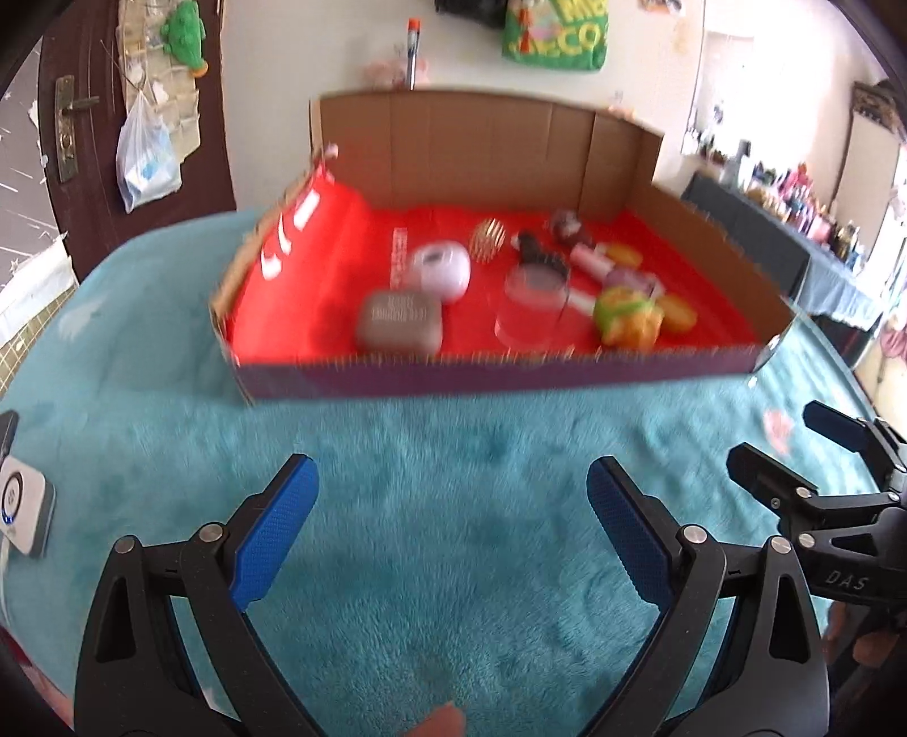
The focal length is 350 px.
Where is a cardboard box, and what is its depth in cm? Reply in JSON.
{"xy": [483, 152], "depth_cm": 31.3}
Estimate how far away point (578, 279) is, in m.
0.275
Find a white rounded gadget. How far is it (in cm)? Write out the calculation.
Pixel: (439, 267)
Edges: (410, 262), (469, 277)
Size in the image = sqrt((469 - 410)^2 + (277 - 262)^2) = 61 px
True size: about 4.0 cm
Depth = focal length * true size / size in the image = 350 * 4.0 / 61 = 23.0 cm
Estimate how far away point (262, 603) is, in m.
0.099
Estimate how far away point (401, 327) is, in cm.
18.8
